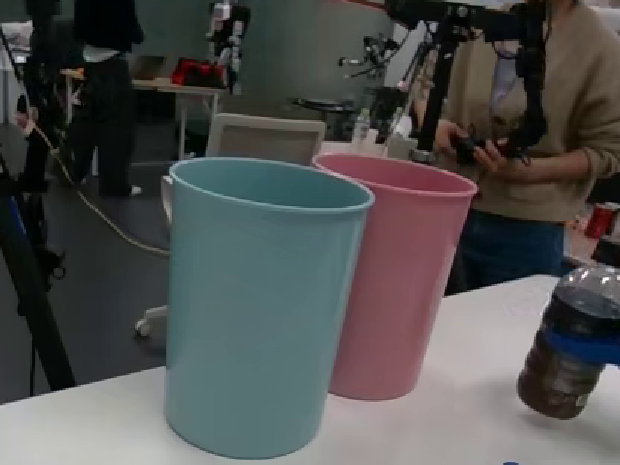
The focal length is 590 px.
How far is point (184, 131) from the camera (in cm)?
465.1
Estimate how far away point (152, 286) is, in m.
2.832
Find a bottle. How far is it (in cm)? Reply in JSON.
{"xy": [602, 301], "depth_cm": 51.5}
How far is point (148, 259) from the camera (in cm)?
310.9
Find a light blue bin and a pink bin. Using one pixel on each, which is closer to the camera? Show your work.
Light blue bin: at (259, 288), depth ≈ 39.5 cm
Pink bin: at (410, 244), depth ≈ 50.1 cm
Depths: 39.5 < 50.1
Answer: light blue bin
